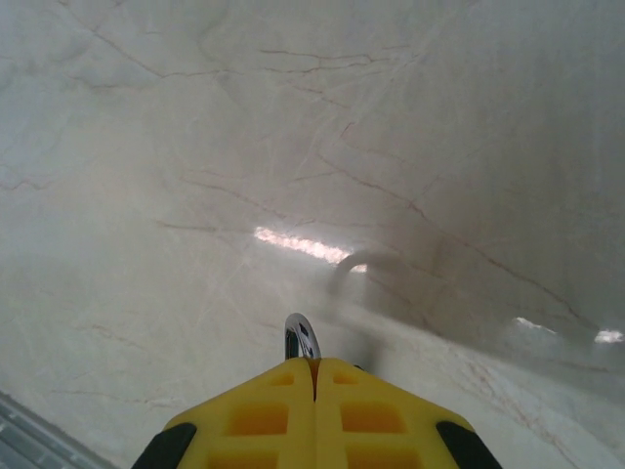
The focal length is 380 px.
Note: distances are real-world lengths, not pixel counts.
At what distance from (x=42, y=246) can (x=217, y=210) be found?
0.107 m

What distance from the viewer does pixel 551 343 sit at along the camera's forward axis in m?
0.093

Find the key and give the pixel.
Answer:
[301, 338]

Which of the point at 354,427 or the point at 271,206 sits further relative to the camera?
the point at 271,206

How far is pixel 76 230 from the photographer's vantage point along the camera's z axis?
0.161 m

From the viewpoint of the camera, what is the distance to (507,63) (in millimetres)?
80

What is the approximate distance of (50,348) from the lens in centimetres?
20.2

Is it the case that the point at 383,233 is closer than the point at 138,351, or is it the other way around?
the point at 383,233

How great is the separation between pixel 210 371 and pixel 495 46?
141 mm

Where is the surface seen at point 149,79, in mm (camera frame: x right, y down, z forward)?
(-50, -49, 120)

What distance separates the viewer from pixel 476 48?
0.081 meters

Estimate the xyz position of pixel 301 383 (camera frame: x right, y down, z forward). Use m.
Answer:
(-0.001, 0.030, 0.078)

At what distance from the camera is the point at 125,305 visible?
16.2 centimetres

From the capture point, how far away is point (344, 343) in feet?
0.391

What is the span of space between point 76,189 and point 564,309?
169 mm

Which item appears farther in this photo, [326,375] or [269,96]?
[269,96]

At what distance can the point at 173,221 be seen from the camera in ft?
0.443

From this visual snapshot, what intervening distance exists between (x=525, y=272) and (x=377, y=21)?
6.8 centimetres
